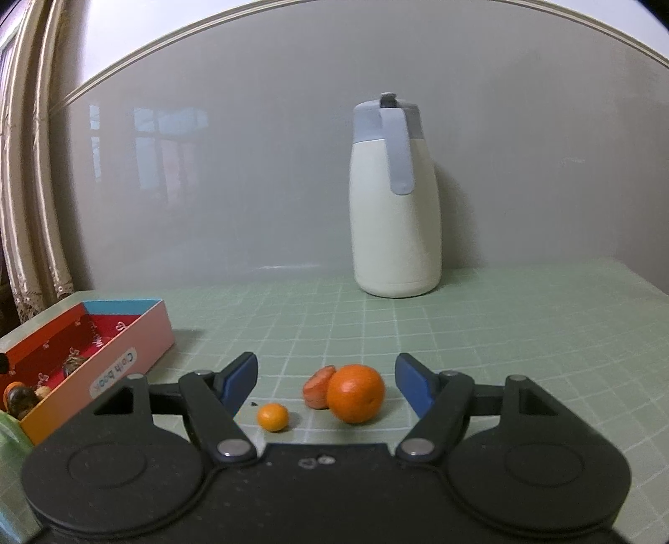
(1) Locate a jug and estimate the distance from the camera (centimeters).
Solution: [395, 234], 39 cm
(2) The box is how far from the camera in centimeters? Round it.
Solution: Approximately 26 cm.
